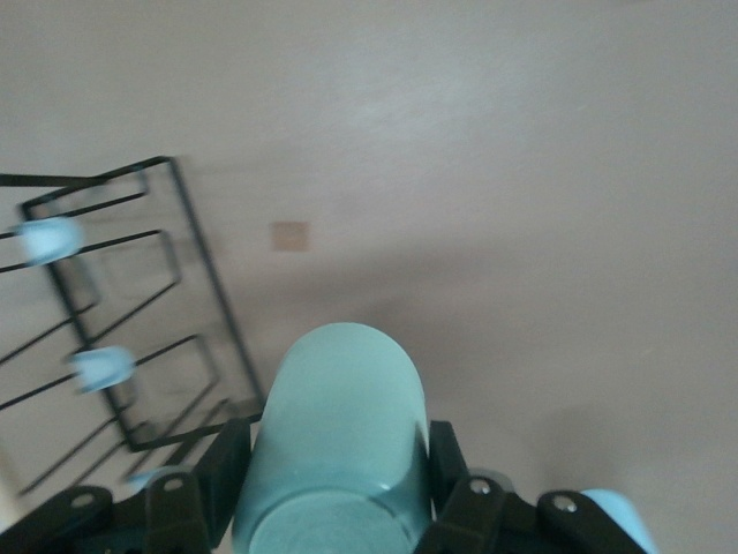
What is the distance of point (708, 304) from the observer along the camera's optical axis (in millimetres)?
350

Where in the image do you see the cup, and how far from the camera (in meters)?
(334, 450), 0.122 meters

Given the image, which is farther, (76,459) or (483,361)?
(76,459)

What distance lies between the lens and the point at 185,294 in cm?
36.8

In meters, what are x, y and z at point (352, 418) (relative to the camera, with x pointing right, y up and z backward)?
(-0.006, -0.042, -0.136)

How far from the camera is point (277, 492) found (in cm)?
11.6

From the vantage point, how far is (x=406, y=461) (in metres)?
0.129

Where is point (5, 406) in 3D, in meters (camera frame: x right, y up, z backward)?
(-0.322, -0.113, -0.389)

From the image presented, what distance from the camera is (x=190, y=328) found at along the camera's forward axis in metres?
0.374

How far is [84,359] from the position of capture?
21.8 centimetres

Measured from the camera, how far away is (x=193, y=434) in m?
0.385

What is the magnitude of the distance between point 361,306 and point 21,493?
1.169ft

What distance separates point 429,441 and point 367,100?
26.5 cm

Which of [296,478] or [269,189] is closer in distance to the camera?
[296,478]

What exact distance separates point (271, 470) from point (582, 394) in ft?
1.064

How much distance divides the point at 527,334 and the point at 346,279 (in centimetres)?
15.3

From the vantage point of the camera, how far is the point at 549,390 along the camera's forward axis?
0.371 m

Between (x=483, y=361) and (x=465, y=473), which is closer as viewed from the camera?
(x=465, y=473)
